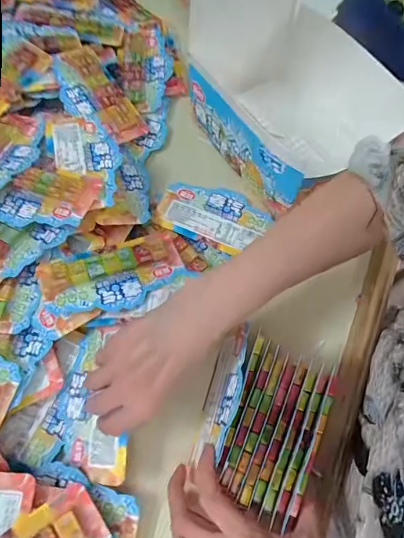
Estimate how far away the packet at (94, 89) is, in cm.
48.1
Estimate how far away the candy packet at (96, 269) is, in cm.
38.9
